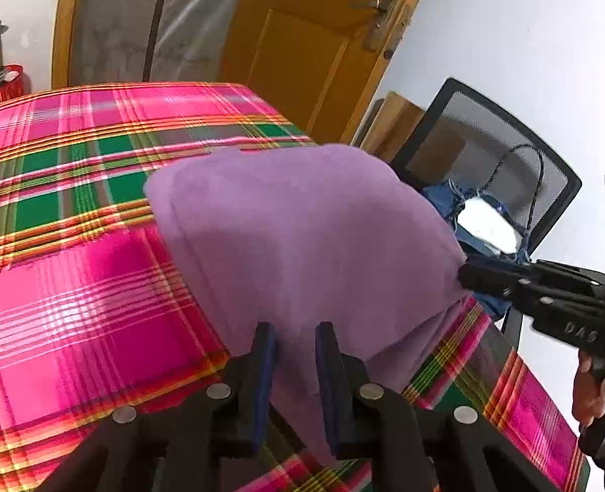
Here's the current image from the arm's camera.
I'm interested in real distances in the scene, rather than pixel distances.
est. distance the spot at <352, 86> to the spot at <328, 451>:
77 cm
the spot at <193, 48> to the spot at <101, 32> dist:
49 cm
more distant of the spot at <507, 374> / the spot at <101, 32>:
the spot at <101, 32>
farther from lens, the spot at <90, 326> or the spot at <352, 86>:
the spot at <352, 86>
